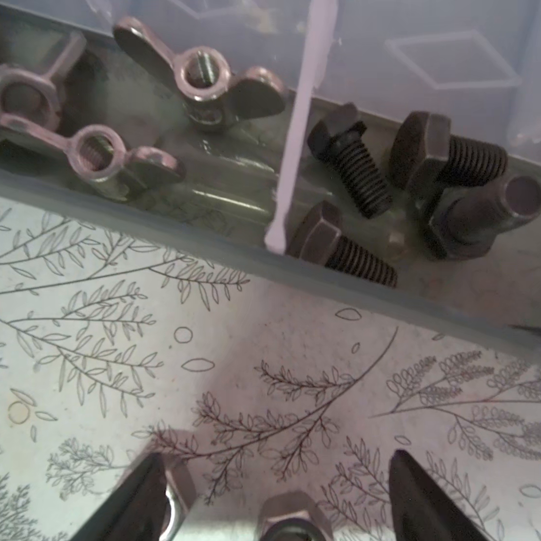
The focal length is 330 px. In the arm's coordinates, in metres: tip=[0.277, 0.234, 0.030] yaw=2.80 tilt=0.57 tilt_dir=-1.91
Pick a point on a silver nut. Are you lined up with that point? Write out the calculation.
Silver nut: at (295, 537)
Going straight down, the gripper lands at: (280, 448)
Error right in the picture ~ 0.006 m
Error up in the picture ~ -0.028 m
Picture right, in the arm's axes = (cos(yaw), sin(yaw)) = (cos(2.80), sin(2.80)) = (-0.942, 0.335)
Picture up, in the arm's axes = (-sin(yaw), cos(yaw)) = (-0.335, -0.942)
Move = error right * picture right + error up * picture up = 0.006 * (-0.942, 0.335) + (-0.028) * (-0.335, -0.942) = (0.004, 0.028) m
Target = tip + move = (0.277, 0.234) + (0.004, 0.028) = (0.281, 0.262) m
Length of the move = sqrt(0.004**2 + 0.028**2) = 0.028 m
Lined up (within 0.02 m)? 0.028 >= 0.02, so no
